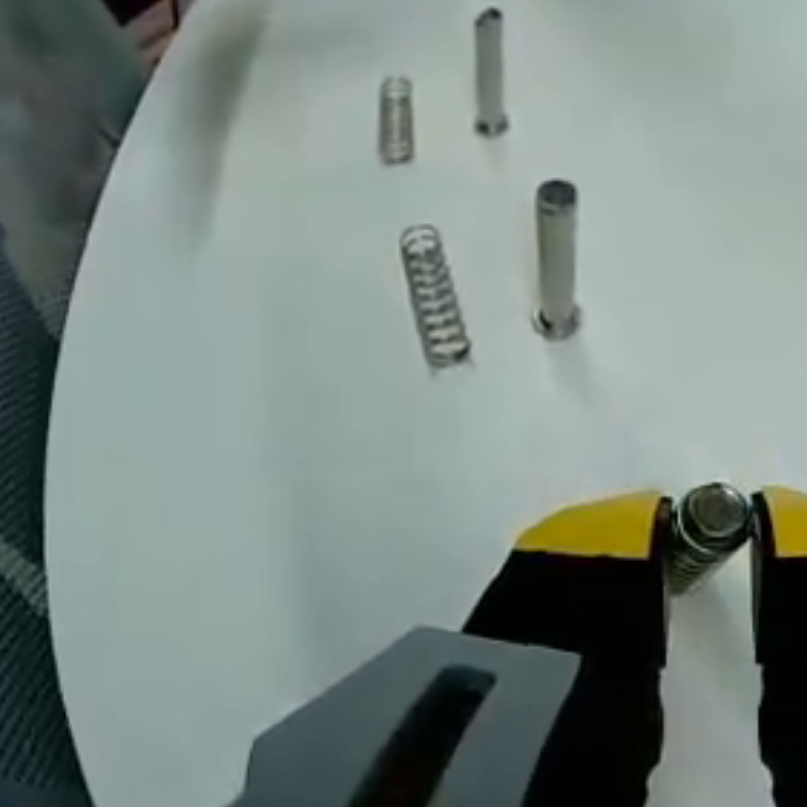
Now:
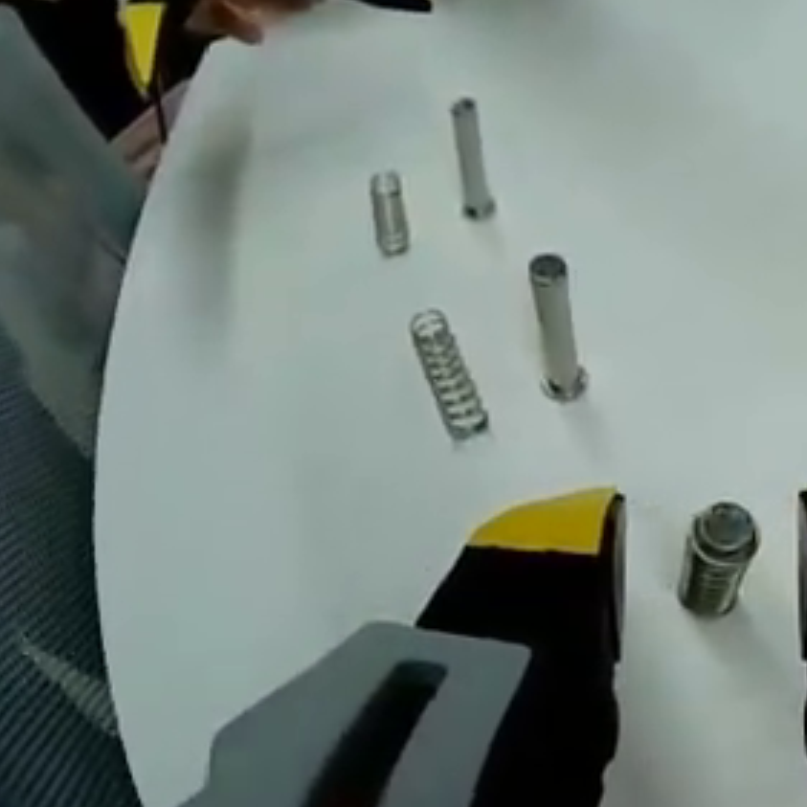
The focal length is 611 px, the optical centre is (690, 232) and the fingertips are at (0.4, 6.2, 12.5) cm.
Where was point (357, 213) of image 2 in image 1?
[363, 117]
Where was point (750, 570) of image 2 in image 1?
[731, 559]
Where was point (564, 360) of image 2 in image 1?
[560, 294]
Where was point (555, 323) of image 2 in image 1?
[556, 254]
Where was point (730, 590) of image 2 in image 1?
[705, 575]
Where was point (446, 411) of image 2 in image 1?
[427, 335]
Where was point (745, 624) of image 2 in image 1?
[715, 610]
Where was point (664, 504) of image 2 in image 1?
[648, 463]
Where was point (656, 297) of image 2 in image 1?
[665, 239]
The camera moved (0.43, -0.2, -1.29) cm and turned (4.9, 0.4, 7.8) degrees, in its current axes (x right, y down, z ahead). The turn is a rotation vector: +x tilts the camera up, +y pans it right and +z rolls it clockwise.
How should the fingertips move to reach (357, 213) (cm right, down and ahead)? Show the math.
In image 1: (363, 117)
Lens distortion: too large to triangulate
Estimated depth ≈ 27.8 cm
Right of the camera ≈ -16.9 cm
Down from the camera ≈ -0.9 cm
From the fingertips = (right, down, depth) - fingertips = (-16.9, -0.9, 27.8) - (0.4, 6.2, 12.5) = (-17.3, -7.1, 15.3) cm
Between the fingers? no
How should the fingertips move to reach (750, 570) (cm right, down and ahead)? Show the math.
In image 1: (731, 559)
Lens distortion: too large to triangulate
Estimated depth ≈ 16.2 cm
Right of the camera ≈ 1.8 cm
Down from the camera ≈ 10.1 cm
From the fingertips = (right, down, depth) - fingertips = (1.8, 10.1, 16.2) - (0.4, 6.2, 12.5) = (1.4, 3.9, 3.7) cm
Between the fingers? no
